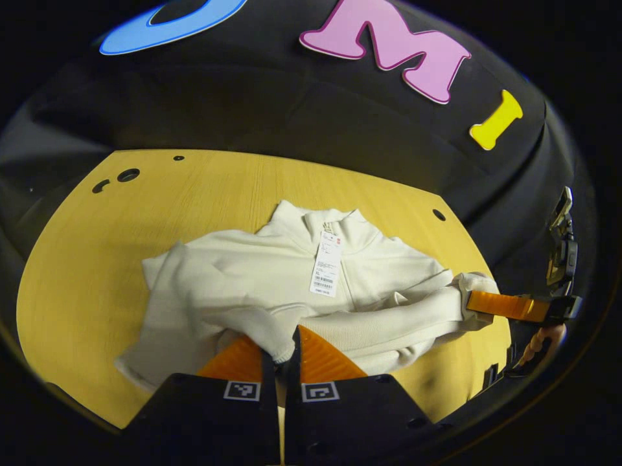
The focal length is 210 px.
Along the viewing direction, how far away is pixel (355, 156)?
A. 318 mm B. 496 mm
B
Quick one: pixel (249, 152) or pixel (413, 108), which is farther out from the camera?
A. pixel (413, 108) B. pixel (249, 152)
B
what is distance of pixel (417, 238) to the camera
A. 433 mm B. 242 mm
A
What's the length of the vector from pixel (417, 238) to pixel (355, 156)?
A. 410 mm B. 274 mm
B
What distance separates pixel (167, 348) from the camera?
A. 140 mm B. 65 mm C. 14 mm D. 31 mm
A
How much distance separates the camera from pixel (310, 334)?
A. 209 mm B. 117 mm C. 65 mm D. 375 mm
B
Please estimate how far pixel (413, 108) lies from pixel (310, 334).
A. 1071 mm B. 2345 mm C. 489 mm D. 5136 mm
C
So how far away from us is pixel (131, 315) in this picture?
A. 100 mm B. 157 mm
B
